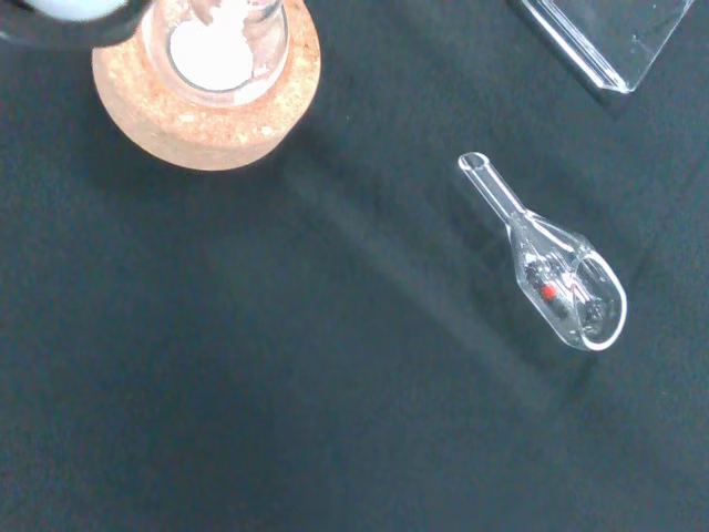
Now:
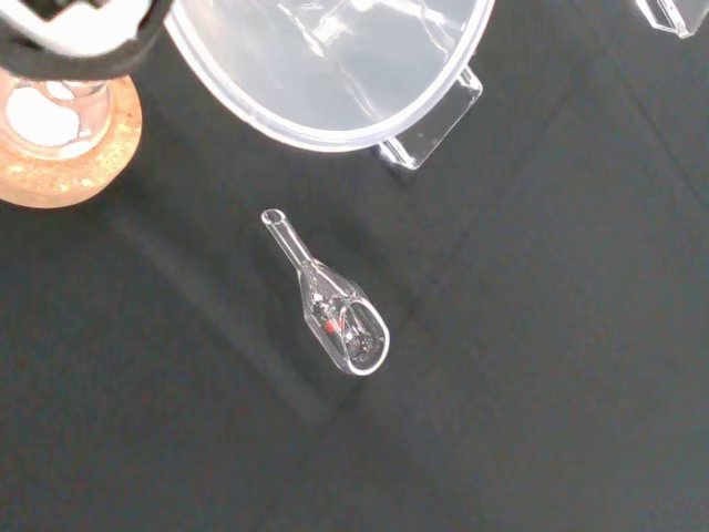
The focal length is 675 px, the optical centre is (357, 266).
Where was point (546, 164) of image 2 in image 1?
out of view
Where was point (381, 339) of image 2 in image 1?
[617, 304]
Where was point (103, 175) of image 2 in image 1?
[284, 121]
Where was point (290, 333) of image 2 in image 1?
[502, 302]
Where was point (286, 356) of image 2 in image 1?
[499, 330]
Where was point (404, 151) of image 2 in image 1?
[614, 70]
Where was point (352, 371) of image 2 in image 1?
[586, 346]
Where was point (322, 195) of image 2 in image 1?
[522, 133]
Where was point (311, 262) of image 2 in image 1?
[524, 213]
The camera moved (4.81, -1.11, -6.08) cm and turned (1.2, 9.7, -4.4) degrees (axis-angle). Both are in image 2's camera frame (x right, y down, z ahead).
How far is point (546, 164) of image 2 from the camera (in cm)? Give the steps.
Same point in image 1: out of view, so can't triangulate
Estimated depth ≈ 51.3 cm
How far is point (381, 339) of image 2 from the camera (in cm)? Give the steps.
Same point in image 1: (617, 304)
Lens distortion: small
Corrected for the turn = (617, 304) rotated by (-1.2, -9.7, 4.4) degrees = (489, 331)
Disparity in x = 489 - 381 = 108 px
Pixels from centre = 489 - 357 = 132 px
Depth = (focal length · move right - pixels from centre · move ahead) / disparity = (675 · 4.81 - 132 · (-6.08)) / 108 = (3246.75 - (-802.56)) / 108 = 4049.31 / 108 = 37.5 cm
